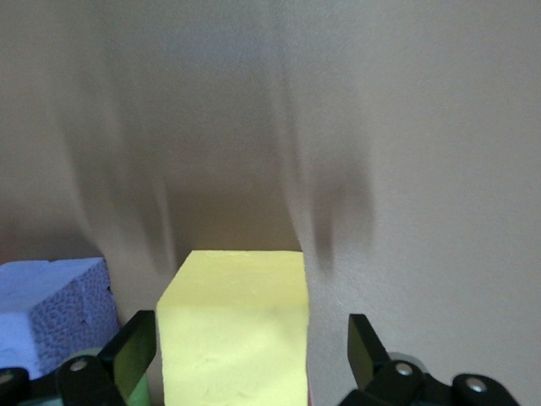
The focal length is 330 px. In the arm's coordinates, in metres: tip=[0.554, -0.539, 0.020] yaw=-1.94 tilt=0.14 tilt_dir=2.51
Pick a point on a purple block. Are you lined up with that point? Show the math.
Purple block: at (51, 313)
Spot straight below the gripper: (252, 330)
Gap right in the picture: about -0.089 m
Gap up in the picture: about 0.019 m
Picture right, in the arm's axes = (cos(yaw), sin(yaw)) = (cos(-1.94), sin(-1.94)) = (-0.361, -0.933)
Picture up, in the arm's axes = (-sin(yaw), cos(yaw)) = (0.933, -0.361)
Move = gap right * picture right + gap up * picture up = -0.089 * (-0.361, -0.933) + 0.019 * (0.933, -0.361) = (0.050, 0.076) m
Target = tip + move = (0.554, -0.539) + (0.050, 0.076) = (0.604, -0.463) m
Length of the move = sqrt(0.050^2 + 0.076^2) = 0.091 m
Lined up (within 0.02 m)? 0.091 >= 0.02, so no
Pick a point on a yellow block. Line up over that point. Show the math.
Yellow block: at (233, 330)
Spot straight below the gripper: (252, 330)
Gap right in the picture: about -0.003 m
Gap up in the picture: about 0.024 m
Picture right, in the arm's axes = (cos(yaw), sin(yaw)) = (cos(-1.94), sin(-1.94)) = (-0.361, -0.933)
Picture up, in the arm's axes = (-sin(yaw), cos(yaw)) = (0.933, -0.361)
Move = gap right * picture right + gap up * picture up = -0.003 * (-0.361, -0.933) + 0.024 * (0.933, -0.361) = (0.023, -0.006) m
Target = tip + move = (0.554, -0.539) + (0.023, -0.006) = (0.577, -0.545) m
Length of the move = sqrt(0.023^2 + (-0.006)^2) = 0.024 m
Already lined up (within 0.02 m)? 0.024 >= 0.02, so no
